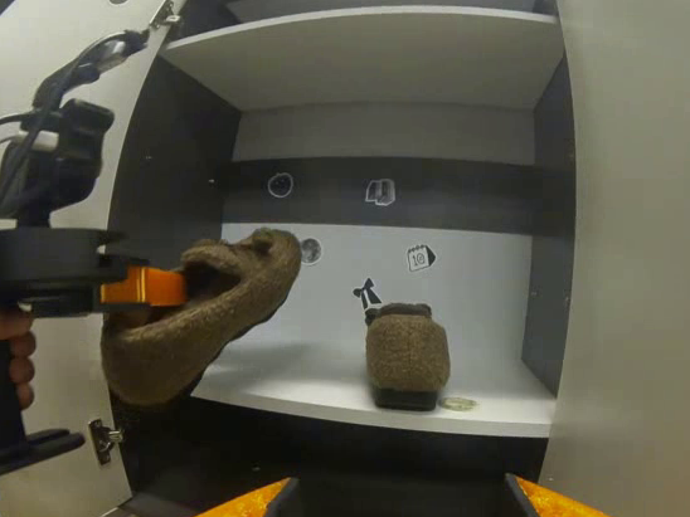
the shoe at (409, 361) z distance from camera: 33.0 centimeters
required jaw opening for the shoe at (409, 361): 7.0 centimeters
